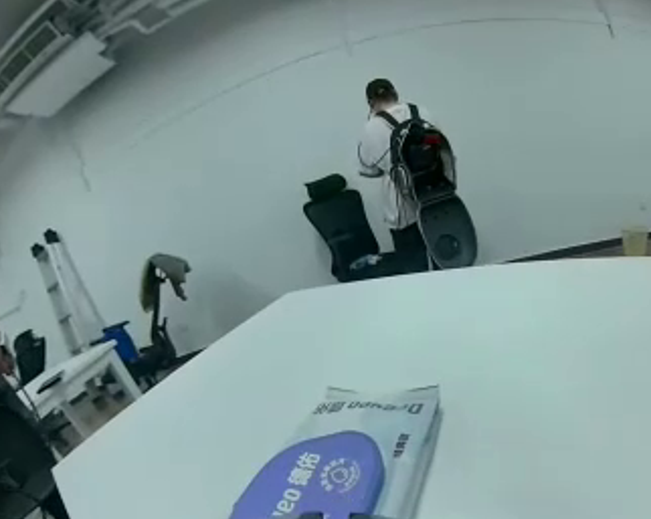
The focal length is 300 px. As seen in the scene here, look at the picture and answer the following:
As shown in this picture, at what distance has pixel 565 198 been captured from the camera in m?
2.33

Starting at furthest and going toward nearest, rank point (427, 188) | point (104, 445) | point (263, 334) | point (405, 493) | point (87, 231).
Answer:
point (87, 231), point (427, 188), point (263, 334), point (104, 445), point (405, 493)

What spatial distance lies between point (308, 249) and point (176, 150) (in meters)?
1.37

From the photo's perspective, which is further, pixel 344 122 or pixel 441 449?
pixel 344 122

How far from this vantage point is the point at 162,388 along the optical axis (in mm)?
434

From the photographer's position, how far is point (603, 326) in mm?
264

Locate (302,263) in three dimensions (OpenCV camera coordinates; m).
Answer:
(-0.193, 0.030, 2.578)

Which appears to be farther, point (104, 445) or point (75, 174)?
point (75, 174)

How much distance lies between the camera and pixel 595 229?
2.35m

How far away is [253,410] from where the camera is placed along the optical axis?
305mm

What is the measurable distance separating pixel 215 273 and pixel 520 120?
2.82 metres

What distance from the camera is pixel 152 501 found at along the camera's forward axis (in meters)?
0.20

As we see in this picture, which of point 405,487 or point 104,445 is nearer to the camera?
point 405,487

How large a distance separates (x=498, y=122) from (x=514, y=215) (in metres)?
0.76

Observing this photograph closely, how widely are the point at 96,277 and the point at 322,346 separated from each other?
3.20 metres

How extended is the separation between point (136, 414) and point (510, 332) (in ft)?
1.73

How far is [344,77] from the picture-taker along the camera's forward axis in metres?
2.32

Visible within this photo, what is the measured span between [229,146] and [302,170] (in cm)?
60.9

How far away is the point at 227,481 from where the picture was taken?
205mm

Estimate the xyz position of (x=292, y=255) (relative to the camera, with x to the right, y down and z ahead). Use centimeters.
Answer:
(-27.4, -3.8, 257.0)

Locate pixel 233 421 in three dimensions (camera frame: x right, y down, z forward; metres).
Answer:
(-0.105, 0.172, 0.294)

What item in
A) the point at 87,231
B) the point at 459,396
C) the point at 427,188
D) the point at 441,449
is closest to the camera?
the point at 441,449

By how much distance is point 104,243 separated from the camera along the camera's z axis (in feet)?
8.60
